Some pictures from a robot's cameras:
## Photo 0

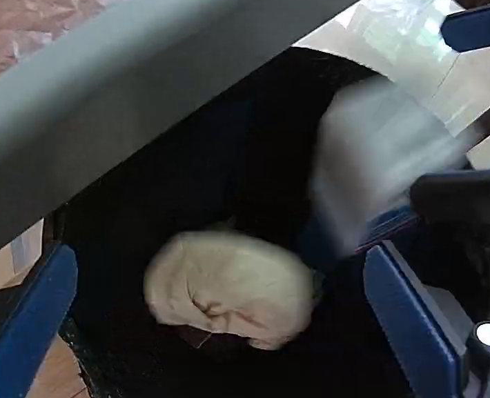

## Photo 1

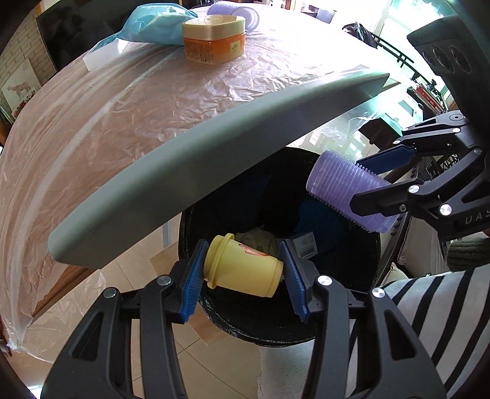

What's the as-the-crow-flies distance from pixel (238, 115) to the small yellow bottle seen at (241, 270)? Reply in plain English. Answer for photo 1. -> That's roughly 7.4 cm.
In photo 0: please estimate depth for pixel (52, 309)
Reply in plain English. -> Approximately 9.8 cm.
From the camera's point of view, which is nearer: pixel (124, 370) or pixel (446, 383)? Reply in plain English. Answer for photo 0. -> That's pixel (446, 383).
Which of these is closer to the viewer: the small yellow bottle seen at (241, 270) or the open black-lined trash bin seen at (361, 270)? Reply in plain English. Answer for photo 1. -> It's the small yellow bottle.
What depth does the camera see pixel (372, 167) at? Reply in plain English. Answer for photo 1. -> Pixel (372, 167) sits about 12.2 cm away.
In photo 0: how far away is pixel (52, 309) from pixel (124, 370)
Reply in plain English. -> Estimated: 10.0 cm.
